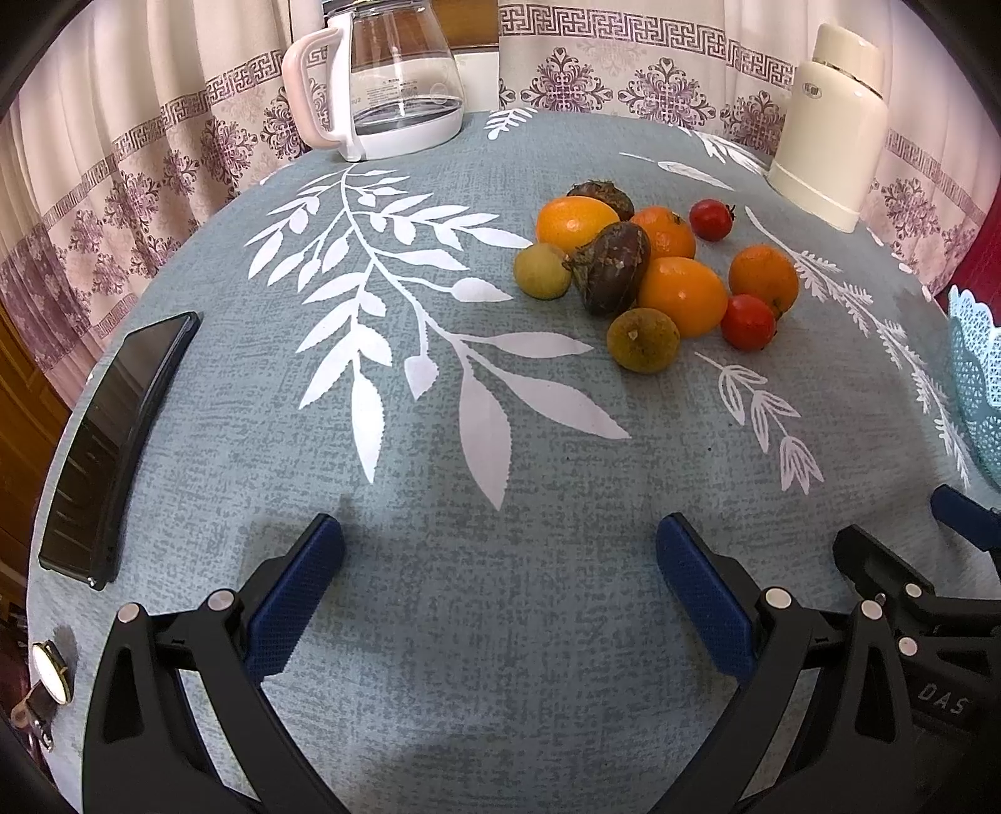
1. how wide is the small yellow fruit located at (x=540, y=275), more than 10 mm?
yes
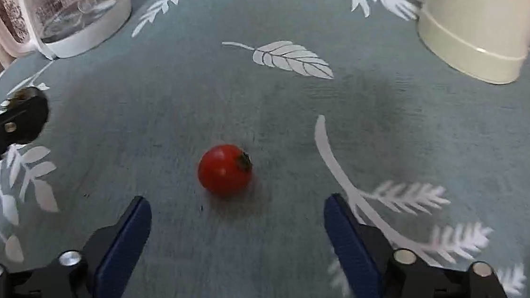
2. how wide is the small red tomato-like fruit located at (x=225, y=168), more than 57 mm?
no
